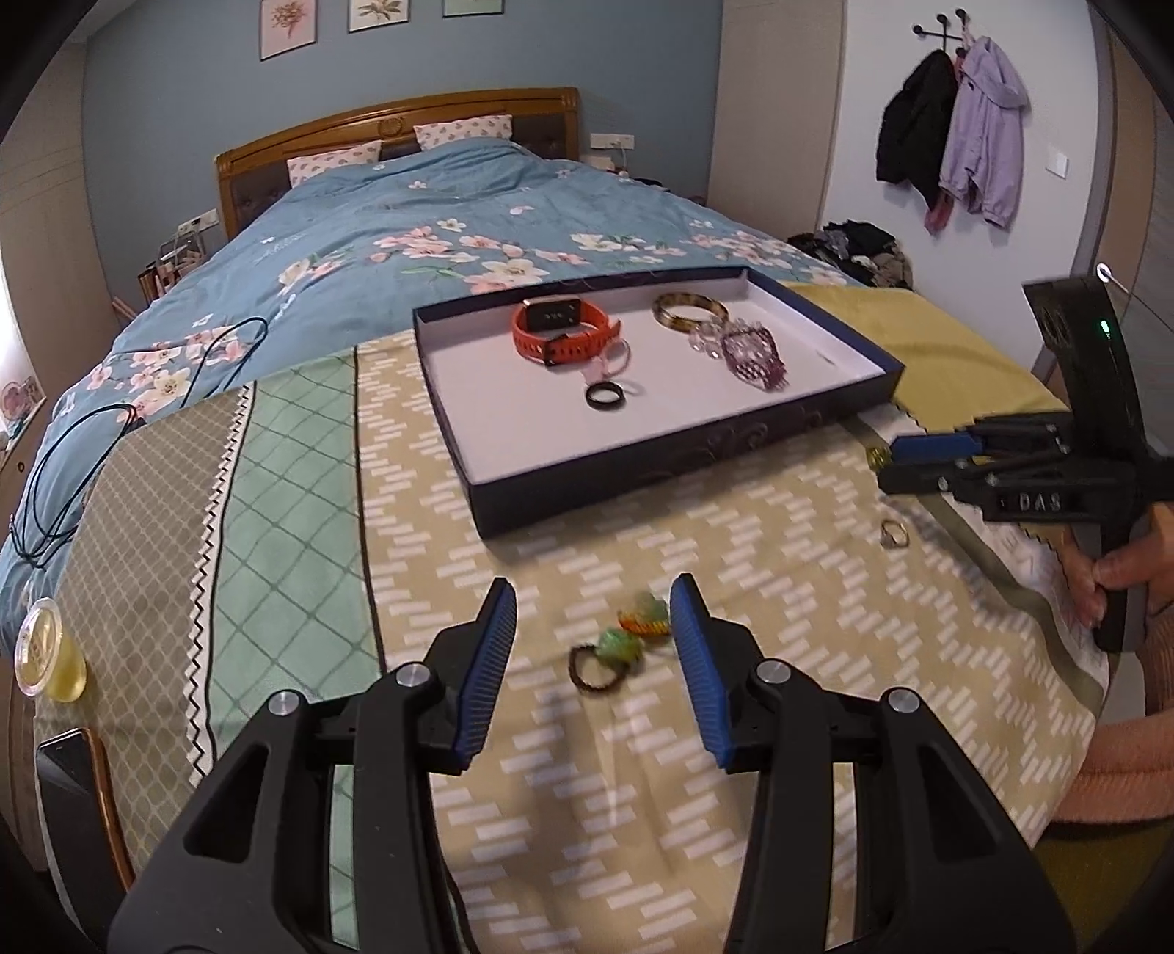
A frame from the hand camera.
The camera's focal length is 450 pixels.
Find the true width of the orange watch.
7.1 centimeters
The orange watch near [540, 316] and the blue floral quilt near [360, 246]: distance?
56.7 centimeters
